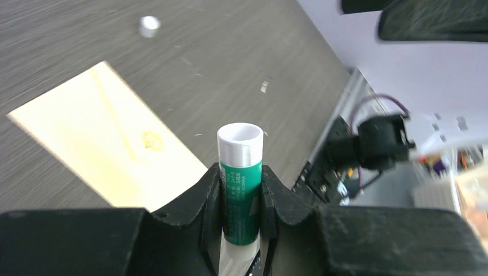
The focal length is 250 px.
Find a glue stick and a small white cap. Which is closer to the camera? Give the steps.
Glue stick: at (239, 135), depth ≈ 10.5 cm
Small white cap: at (149, 22), depth ≈ 32.8 cm
Comparison: 10.5 < 32.8
Closer to the camera: glue stick
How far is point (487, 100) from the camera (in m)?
0.566
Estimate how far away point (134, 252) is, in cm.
3.7
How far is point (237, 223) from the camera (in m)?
0.116
